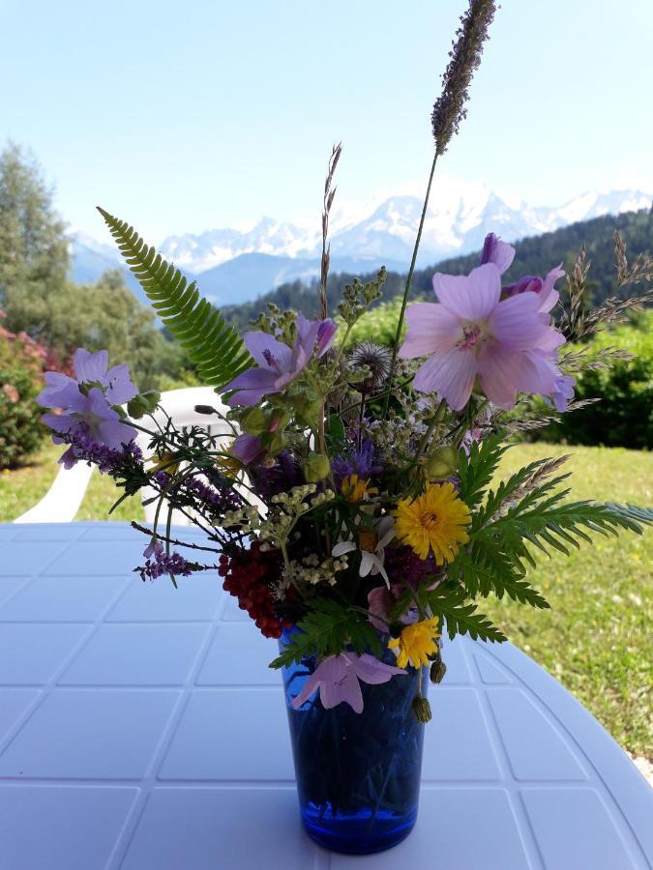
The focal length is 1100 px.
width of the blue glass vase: 2.8 inches
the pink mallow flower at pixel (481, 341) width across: 2.7 inches
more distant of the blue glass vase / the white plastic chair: the white plastic chair
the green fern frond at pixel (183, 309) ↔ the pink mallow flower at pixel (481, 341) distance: 6.7 inches
